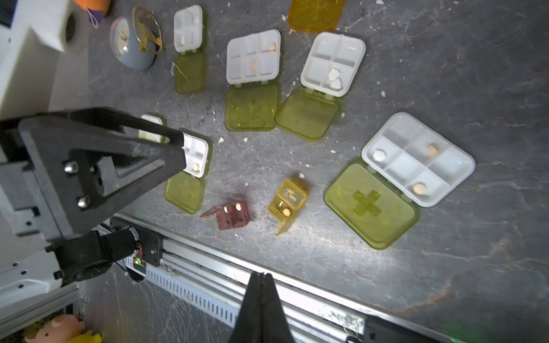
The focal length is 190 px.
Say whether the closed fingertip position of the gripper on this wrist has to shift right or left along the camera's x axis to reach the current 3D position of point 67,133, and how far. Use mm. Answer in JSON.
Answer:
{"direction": "left", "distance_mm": 113}

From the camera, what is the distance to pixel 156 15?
1.370ft

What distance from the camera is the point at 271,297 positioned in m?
0.07

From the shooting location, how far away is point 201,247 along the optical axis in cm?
39.4

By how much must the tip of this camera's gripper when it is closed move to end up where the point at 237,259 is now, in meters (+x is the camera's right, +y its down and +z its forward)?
(-0.052, 0.101, 0.262)

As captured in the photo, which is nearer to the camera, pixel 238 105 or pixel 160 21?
pixel 238 105

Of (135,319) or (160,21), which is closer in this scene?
(160,21)

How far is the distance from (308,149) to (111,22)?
590 mm

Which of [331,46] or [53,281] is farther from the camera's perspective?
[53,281]

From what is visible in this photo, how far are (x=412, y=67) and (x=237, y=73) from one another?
9.63 inches

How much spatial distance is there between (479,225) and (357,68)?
221mm

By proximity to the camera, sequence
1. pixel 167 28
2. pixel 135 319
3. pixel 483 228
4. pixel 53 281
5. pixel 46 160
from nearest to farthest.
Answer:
pixel 46 160, pixel 483 228, pixel 53 281, pixel 167 28, pixel 135 319

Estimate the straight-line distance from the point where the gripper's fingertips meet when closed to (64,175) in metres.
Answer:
0.12

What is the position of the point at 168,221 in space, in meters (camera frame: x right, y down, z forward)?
(-0.216, 0.103, 0.433)

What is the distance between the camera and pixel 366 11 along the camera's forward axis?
9.91 inches

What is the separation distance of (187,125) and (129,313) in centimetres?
49.2

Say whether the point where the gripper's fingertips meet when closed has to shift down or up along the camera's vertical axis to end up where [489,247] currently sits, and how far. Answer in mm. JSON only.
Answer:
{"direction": "down", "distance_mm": 28}

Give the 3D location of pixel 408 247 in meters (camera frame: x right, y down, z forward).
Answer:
(0.184, 0.090, 0.245)

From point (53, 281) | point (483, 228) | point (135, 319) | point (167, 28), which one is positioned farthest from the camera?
point (135, 319)

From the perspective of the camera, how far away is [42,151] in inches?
4.01

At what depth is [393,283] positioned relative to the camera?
0.834 feet

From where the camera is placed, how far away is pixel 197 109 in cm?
38.0

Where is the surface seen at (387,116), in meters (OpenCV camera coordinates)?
(0.159, -0.067, 0.248)

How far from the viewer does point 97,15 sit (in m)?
0.45

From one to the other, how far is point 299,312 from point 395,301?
5.56 inches

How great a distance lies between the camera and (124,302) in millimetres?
516

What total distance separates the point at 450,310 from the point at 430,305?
1.9cm
